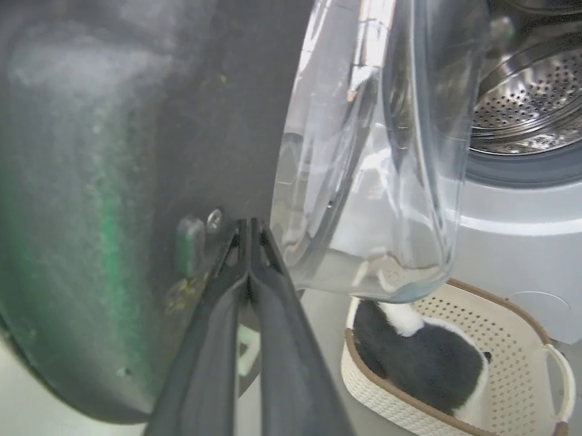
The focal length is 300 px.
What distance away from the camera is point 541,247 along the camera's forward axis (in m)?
0.517

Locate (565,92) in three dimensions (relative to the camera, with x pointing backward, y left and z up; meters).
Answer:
(-0.415, -0.372, 0.170)

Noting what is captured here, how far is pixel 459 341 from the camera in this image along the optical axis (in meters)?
0.492

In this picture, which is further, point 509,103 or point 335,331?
point 335,331

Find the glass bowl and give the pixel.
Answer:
[376,152]

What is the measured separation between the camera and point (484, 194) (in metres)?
0.515

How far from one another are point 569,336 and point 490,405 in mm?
249

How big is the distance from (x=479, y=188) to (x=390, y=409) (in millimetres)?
377

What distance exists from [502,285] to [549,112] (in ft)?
1.048

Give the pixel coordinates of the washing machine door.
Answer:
(73,181)

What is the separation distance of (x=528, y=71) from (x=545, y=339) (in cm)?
40.3

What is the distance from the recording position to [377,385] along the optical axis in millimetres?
432

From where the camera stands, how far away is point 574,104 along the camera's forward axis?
41.9cm

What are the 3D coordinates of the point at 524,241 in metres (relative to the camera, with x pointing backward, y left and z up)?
(-0.522, -0.385, -0.040)

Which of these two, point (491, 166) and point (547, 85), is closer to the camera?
point (547, 85)

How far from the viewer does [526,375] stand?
0.503m

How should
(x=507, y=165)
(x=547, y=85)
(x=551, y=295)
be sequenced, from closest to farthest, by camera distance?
1. (x=547, y=85)
2. (x=507, y=165)
3. (x=551, y=295)

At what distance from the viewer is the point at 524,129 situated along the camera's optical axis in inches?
18.10

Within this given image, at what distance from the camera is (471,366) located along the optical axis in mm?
471
